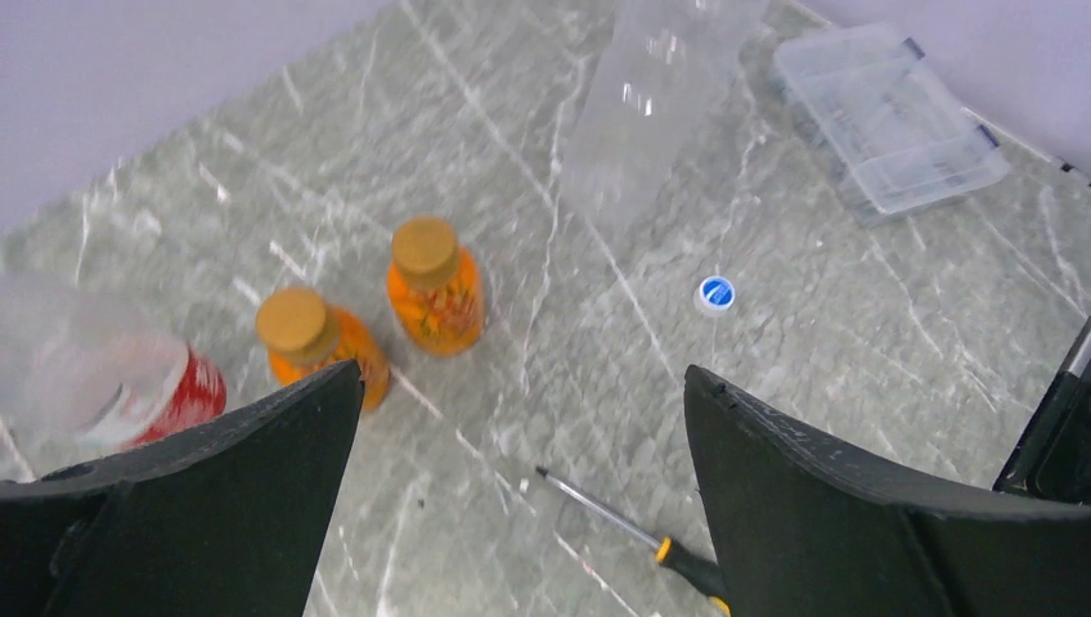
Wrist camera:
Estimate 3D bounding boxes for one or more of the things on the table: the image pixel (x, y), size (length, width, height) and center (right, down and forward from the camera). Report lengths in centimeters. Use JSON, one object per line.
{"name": "orange bottle", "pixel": [436, 293], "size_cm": [5.7, 5.3, 11.8], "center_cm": [-7.2, -0.3, 38.4]}

